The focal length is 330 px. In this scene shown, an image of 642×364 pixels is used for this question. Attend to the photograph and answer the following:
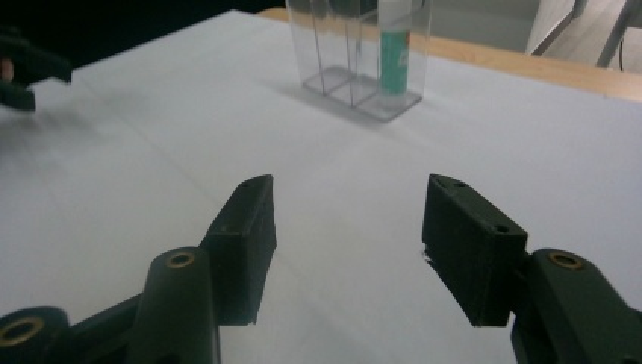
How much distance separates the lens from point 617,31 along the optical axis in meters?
1.241

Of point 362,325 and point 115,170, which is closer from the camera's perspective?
point 362,325

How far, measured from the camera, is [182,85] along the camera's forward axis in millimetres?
413

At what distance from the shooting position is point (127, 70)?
1.539 feet

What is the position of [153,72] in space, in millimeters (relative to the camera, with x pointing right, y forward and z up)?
(-232, 455, 152)

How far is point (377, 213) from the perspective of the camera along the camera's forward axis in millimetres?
224

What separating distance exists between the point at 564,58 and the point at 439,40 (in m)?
1.628

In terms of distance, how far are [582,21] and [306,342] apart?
8.335 feet

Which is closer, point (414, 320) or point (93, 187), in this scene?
point (414, 320)

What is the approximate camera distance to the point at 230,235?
7.0 centimetres

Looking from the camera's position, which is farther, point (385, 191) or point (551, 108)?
point (551, 108)

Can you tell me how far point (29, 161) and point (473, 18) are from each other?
5.751 feet

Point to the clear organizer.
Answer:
(364, 52)

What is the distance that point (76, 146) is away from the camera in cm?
33.9

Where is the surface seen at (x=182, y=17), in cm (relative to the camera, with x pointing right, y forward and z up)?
(-36.3, 86.2, 43.2)

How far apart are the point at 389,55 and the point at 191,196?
0.642ft

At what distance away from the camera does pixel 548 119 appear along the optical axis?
273 millimetres

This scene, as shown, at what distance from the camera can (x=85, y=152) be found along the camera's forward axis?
0.329 meters
